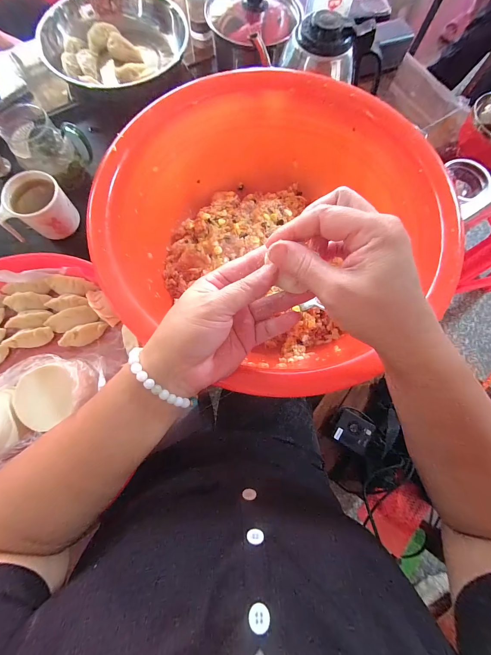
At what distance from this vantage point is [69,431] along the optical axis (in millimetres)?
210

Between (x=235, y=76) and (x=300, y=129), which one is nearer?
(x=235, y=76)

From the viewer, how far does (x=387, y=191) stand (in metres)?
0.363

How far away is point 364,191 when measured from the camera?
0.395m

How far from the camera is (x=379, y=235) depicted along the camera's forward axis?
160 millimetres

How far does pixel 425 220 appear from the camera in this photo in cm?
32.4

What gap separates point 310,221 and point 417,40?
1.985 m

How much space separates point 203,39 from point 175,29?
0.084 metres

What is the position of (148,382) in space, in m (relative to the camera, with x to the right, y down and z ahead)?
(-0.071, 0.040, 0.193)

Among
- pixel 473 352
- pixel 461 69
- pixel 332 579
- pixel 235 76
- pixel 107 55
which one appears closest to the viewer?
pixel 332 579

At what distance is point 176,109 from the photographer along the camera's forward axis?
33.3cm

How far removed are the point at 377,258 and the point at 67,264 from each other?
15.64 inches

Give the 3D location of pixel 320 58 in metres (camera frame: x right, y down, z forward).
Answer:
(0.107, -0.382, 0.373)

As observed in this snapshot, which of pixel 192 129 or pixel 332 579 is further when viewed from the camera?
pixel 192 129

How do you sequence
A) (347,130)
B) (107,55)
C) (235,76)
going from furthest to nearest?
1. (107,55)
2. (347,130)
3. (235,76)

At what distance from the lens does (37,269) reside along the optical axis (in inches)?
14.17

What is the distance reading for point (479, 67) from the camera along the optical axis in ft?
4.366

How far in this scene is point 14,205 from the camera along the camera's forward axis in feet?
1.247

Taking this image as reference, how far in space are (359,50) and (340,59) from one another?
29mm

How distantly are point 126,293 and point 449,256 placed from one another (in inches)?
13.56

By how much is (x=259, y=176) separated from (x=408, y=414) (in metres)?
0.407

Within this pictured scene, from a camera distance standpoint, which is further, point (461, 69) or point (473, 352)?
point (461, 69)

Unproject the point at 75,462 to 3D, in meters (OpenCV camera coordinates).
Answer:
(-0.131, 0.104, 0.203)
